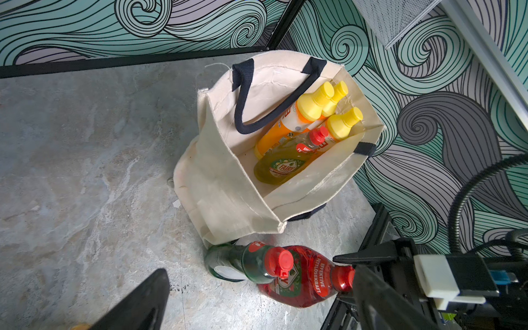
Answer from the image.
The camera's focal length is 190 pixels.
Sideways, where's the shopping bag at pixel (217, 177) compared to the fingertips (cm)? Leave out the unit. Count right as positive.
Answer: -5.0
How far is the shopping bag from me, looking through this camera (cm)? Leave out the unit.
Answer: 21.5
